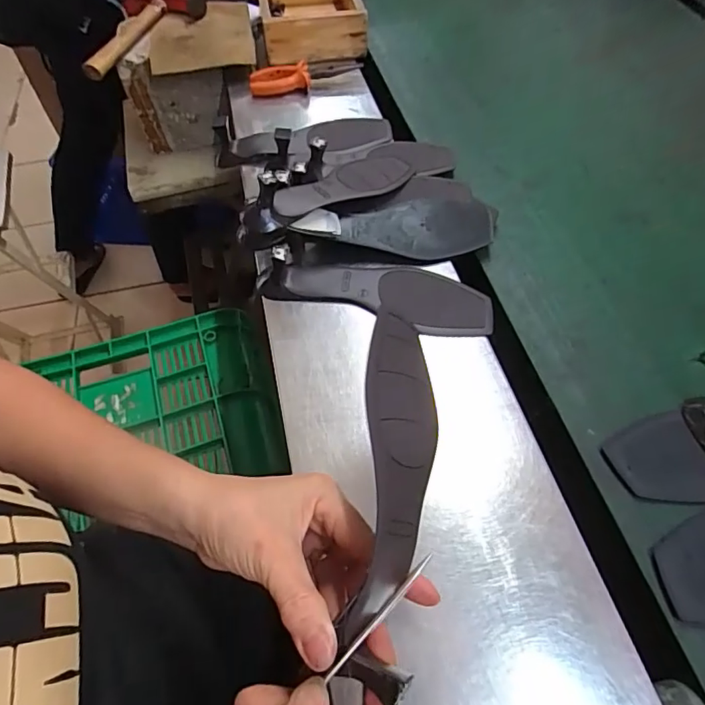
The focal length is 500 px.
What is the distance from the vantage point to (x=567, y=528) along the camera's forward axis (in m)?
0.361

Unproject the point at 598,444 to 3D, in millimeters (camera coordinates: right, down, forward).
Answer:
(208, 78, 422)

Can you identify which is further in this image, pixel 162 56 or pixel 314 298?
pixel 162 56

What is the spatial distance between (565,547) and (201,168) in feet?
2.527

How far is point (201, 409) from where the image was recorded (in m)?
0.695

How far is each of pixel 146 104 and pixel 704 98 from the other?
0.817 metres

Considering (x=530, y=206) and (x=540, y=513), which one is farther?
(x=530, y=206)

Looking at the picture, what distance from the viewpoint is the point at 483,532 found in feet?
1.186

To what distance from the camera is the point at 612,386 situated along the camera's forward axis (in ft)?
1.493

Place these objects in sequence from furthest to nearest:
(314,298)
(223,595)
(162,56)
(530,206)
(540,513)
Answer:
1. (162,56)
2. (530,206)
3. (314,298)
4. (223,595)
5. (540,513)

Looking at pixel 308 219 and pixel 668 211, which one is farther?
pixel 668 211

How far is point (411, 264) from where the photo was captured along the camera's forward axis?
51.4 centimetres

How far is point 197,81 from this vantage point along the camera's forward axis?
2.517ft

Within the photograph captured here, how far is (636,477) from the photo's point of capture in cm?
40.0

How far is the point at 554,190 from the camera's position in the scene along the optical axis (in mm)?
586

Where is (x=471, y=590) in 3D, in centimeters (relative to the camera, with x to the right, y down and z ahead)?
(8.2, 16.4, 33.9)

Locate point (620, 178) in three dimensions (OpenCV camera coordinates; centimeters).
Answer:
(32.3, -20.9, 60.8)

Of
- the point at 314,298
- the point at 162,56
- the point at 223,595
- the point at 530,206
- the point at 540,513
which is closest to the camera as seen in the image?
the point at 540,513

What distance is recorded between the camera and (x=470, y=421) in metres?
0.417

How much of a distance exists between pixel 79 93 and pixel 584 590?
4.011ft

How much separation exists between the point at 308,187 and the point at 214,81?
37.4 cm

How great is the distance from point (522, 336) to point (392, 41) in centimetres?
64.3

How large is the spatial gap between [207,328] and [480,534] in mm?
539
